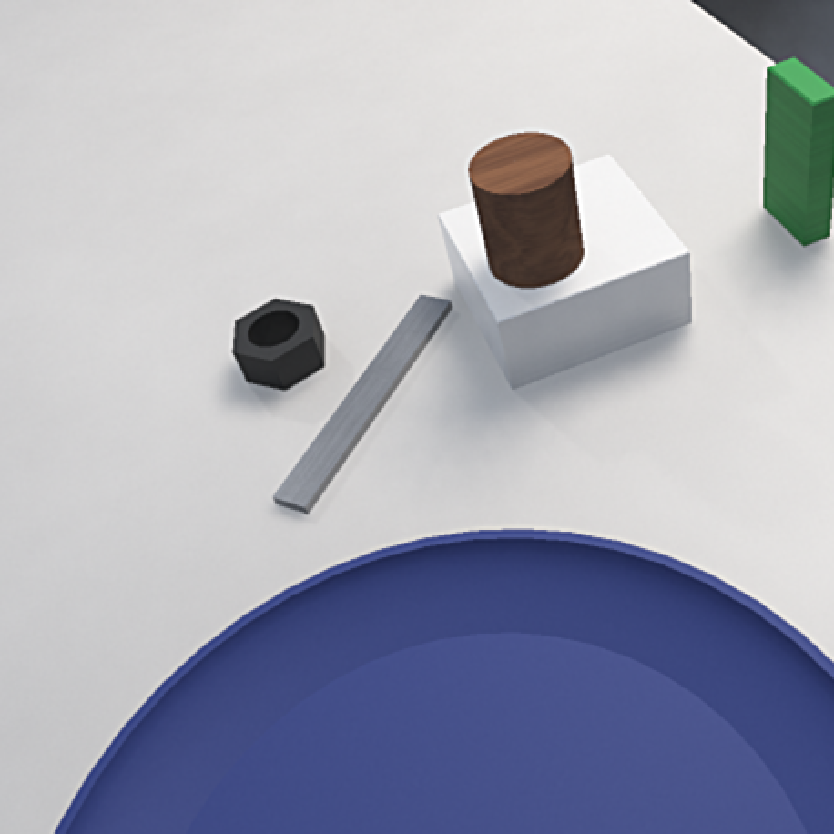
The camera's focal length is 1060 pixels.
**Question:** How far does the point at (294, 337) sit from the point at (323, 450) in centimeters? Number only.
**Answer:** 5

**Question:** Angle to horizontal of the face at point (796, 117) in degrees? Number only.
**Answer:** 90

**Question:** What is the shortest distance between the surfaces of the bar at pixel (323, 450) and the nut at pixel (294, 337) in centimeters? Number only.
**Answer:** 2

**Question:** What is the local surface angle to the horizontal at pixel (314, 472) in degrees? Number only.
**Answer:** 1

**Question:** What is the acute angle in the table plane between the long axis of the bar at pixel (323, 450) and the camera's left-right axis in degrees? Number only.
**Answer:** 61

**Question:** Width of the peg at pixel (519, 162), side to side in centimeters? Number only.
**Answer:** 4

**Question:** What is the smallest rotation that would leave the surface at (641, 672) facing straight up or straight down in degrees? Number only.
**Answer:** 2

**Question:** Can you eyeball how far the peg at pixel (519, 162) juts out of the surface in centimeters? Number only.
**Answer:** 4

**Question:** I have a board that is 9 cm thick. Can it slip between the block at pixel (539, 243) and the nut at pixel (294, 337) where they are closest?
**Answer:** nope

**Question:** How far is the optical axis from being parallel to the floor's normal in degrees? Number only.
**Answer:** 45

